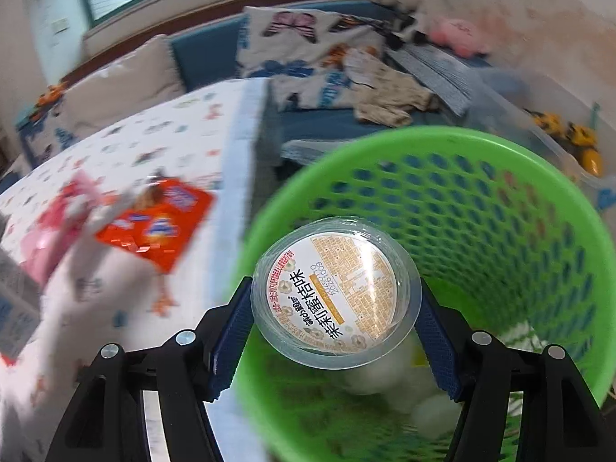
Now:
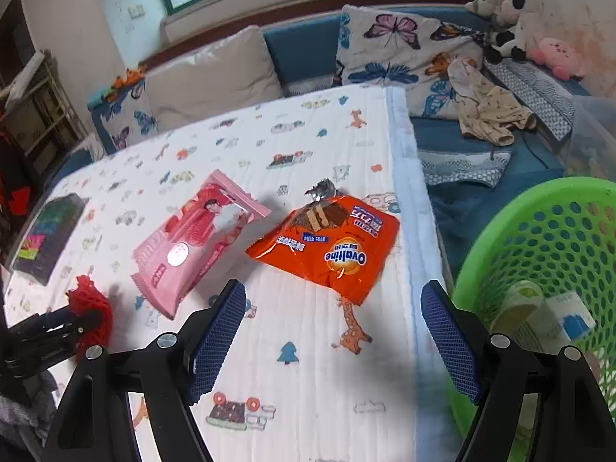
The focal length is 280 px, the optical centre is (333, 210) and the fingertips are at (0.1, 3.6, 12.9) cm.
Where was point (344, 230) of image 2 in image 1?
[159, 208]
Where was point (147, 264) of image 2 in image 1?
[28, 252]
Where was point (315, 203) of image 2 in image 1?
[147, 188]
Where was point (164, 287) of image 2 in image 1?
[37, 268]
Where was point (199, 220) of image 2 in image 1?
[59, 210]
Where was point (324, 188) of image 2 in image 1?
[159, 175]
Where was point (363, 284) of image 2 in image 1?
[174, 254]
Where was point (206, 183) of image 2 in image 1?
[70, 181]
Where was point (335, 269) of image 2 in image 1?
[152, 242]
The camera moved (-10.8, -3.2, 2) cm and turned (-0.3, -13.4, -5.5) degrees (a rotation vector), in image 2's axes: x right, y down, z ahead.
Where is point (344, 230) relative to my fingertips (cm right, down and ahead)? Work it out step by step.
Same point in image 1: (159, 208)
Lens distortion: too large to triangulate
Depth: about 22.6 cm
Right of the camera = (x - centre x) * depth / focal length = (344 - 333) * 22.6 / 280 = 0.9 cm
Down from the camera = (y - centre y) * depth / focal length = (230 - 210) * 22.6 / 280 = 1.6 cm
Offset = (right, down, depth) - fingertips = (0.9, 1.6, 22.6) - (0.1, 3.6, 12.9) = (0.8, -2.0, 9.7) cm
If I closed now, would that point be between the fingertips? no
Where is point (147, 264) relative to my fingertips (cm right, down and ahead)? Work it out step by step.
Same point in image 1: (28, 252)
Lens distortion: too large to triangulate
Depth: about 18.4 cm
Right of the camera: about -14.8 cm
Down from the camera: about 4.3 cm
Offset = (right, down, depth) - fingertips = (-14.8, 4.3, 18.4) - (0.1, 3.6, 12.9) = (-14.9, 0.7, 5.5) cm
If I closed now, would that point be between the fingertips? no
